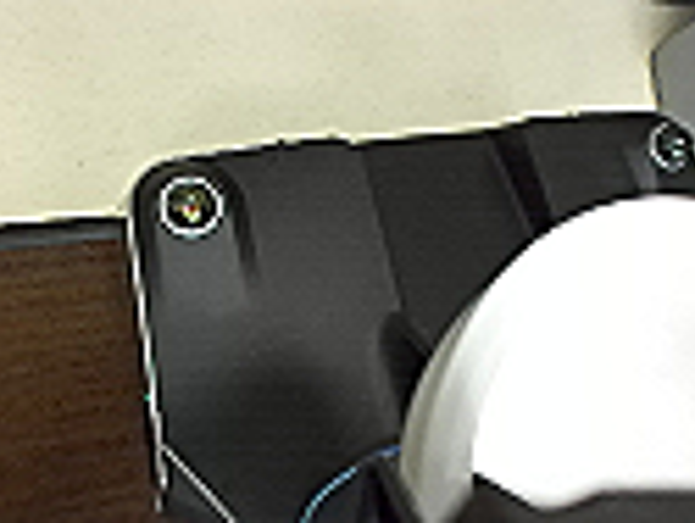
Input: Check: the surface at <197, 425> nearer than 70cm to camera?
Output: Yes.
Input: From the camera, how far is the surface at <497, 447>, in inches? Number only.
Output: 5.8
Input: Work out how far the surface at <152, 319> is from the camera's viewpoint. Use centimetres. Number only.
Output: 41.7
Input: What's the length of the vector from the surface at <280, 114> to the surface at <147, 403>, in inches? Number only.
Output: 20.7
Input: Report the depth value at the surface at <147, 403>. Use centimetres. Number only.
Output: 40.9
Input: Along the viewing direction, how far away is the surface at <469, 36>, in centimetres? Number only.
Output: 86.6
